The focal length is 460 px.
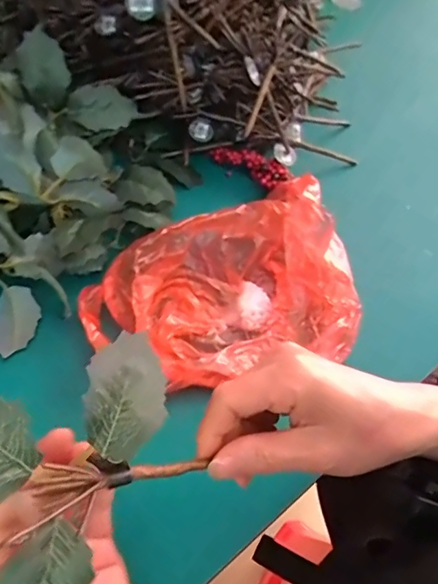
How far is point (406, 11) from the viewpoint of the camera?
2.426 ft

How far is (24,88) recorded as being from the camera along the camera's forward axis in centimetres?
38.5

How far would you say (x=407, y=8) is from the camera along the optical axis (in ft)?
2.401

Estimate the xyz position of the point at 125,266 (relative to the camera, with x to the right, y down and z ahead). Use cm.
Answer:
(-7.7, -2.1, 38.1)

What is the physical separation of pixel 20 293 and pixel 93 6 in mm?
267

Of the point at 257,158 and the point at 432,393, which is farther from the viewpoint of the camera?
the point at 257,158

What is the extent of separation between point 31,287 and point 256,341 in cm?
19.3

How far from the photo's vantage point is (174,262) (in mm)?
409

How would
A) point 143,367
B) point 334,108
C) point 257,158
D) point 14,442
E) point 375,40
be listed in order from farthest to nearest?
point 375,40
point 334,108
point 257,158
point 143,367
point 14,442

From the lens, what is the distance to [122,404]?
0.693 ft

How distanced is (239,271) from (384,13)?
0.674 meters

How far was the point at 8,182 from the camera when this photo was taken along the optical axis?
15.33 inches

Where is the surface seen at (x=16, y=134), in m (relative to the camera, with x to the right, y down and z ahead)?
(-0.163, -0.127, 0.373)

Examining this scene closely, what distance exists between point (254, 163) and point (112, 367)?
309mm

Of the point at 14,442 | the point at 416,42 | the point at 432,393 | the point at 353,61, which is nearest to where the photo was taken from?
the point at 14,442

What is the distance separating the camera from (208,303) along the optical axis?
39.4 centimetres

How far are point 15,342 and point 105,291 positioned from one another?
8.2 cm

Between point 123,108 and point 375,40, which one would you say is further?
point 375,40

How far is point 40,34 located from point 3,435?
0.344 metres

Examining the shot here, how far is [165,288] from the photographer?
396mm

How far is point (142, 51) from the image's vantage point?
1.379 ft

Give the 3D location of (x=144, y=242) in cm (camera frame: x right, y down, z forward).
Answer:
(-6.1, -4.0, 37.8)

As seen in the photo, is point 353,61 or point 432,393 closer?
point 432,393
